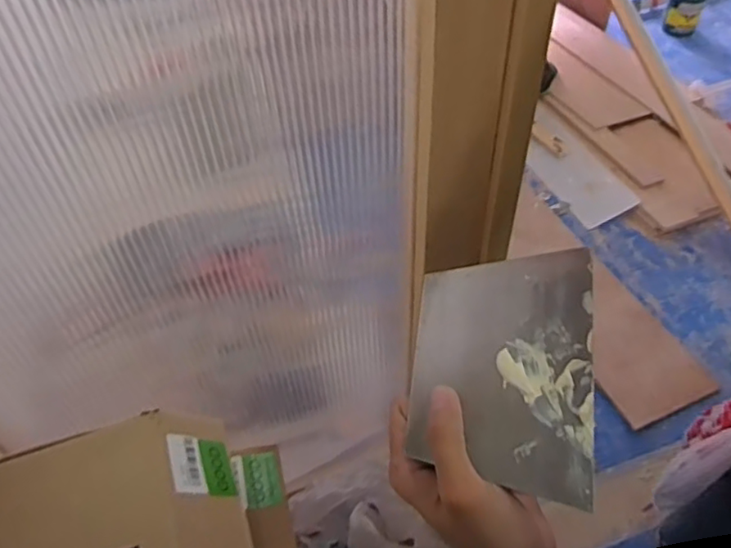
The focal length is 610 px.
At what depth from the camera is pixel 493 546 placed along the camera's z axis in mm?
308

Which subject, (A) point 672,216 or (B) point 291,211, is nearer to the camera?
(B) point 291,211

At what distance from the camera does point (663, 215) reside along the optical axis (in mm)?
2341

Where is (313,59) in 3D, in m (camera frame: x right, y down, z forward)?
(-0.208, -0.851, 2.419)

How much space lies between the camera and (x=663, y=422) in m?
1.817

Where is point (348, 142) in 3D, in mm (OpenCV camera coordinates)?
(-62, -477, 2217)

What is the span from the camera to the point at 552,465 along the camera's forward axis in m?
0.318

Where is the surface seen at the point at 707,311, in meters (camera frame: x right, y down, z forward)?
(1.158, 0.126, 2.067)

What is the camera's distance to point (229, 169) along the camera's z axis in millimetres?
1259

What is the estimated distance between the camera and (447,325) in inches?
14.55

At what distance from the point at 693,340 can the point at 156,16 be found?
6.261ft

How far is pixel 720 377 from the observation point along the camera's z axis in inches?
75.50

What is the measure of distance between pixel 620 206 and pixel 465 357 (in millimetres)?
2202

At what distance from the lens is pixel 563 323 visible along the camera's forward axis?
34.8 cm

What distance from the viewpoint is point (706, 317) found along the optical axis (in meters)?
2.019

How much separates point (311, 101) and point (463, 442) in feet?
7.474

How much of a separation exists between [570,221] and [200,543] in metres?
2.155

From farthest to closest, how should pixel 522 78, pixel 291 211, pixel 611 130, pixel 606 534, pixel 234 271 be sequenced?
1. pixel 611 130
2. pixel 606 534
3. pixel 291 211
4. pixel 234 271
5. pixel 522 78

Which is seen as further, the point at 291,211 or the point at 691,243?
the point at 691,243

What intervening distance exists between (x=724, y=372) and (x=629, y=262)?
489mm

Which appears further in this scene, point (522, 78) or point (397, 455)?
point (522, 78)

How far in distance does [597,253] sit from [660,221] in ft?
0.985

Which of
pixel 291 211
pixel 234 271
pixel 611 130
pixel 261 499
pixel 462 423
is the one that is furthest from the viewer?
pixel 611 130
